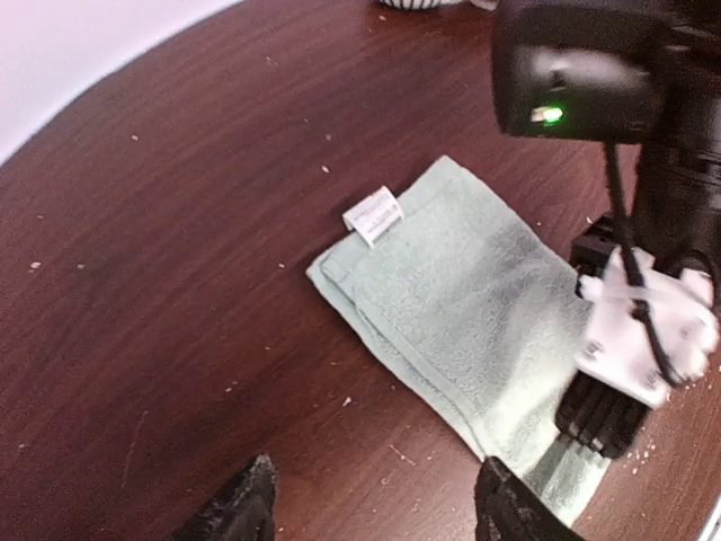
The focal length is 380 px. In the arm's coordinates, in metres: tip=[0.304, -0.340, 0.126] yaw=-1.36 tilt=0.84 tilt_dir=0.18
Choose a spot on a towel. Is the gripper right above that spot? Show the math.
Towel: at (459, 299)
Going straight down, the gripper lands at: (366, 458)
Offset right in the picture ≈ 0.056 m
Offset up in the picture ≈ 0.093 m
Picture right, in the arm's axes = (cos(yaw), sin(yaw)) = (cos(-1.36), sin(-1.36)) = (0.209, -0.978)
Picture up, in the arm's axes = (-sin(yaw), cos(yaw)) = (0.978, 0.209)
Move = offset right × picture right + offset up × picture up = 0.056 × (0.209, -0.978) + 0.093 × (0.978, 0.209) = (0.103, -0.035) m
New position = tip + move = (0.304, -0.340) + (0.103, -0.035) = (0.407, -0.375) m
Length of the move = √(0.103² + (-0.035)²) = 0.109 m
Lined up (within 0.02 m)? 0.109 ≥ 0.02, so no
